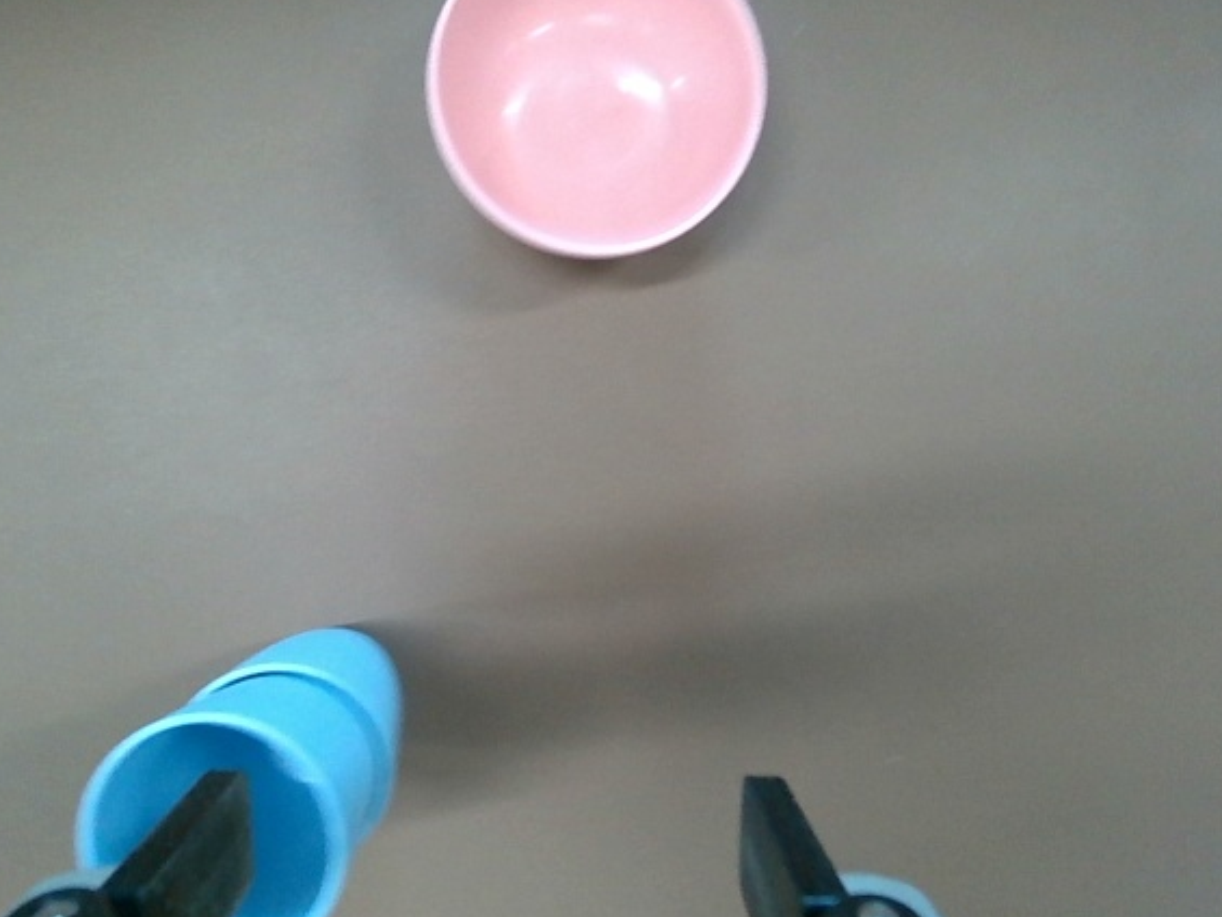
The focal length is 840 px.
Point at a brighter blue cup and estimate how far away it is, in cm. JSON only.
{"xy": [301, 716], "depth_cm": 26.4}
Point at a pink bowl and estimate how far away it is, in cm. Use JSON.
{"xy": [593, 94], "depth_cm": 37.3}
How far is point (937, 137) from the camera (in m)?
0.399
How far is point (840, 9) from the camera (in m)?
0.392
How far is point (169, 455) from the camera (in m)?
0.390
